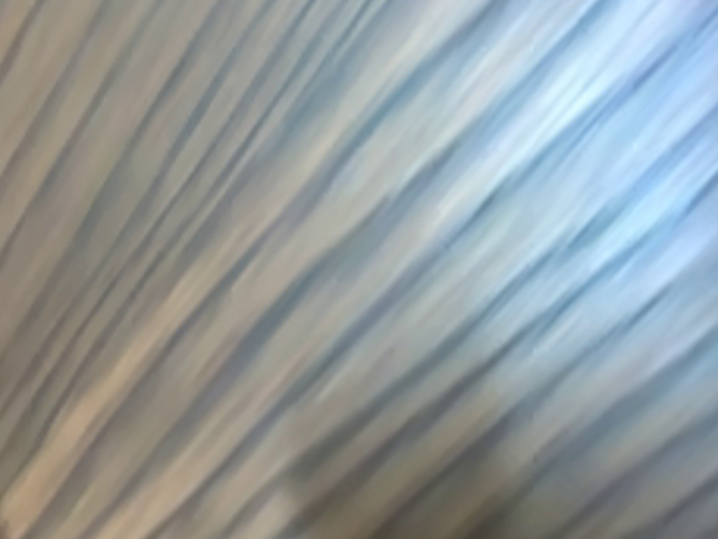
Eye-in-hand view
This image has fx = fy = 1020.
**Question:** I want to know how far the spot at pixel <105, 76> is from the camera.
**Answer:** That's 5.8 inches.

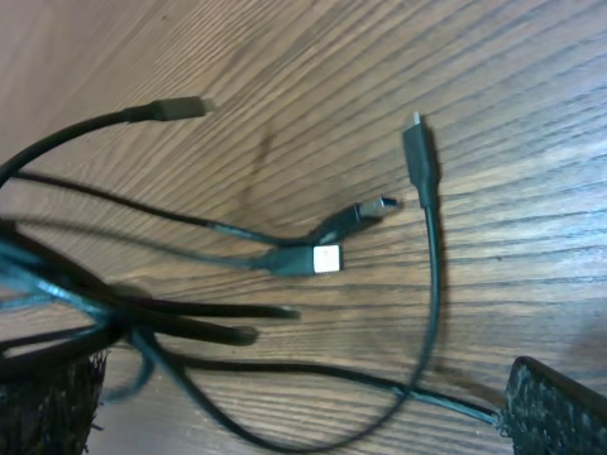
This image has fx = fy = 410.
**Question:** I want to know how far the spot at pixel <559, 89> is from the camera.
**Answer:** That's 5.5 inches.

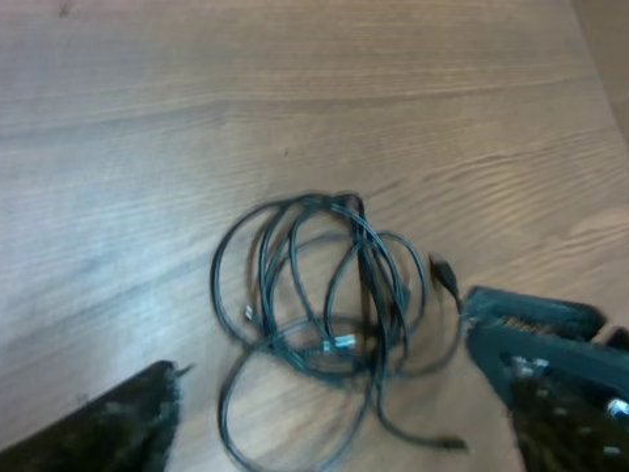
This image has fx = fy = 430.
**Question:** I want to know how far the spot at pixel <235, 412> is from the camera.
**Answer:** That's 12.1 inches.

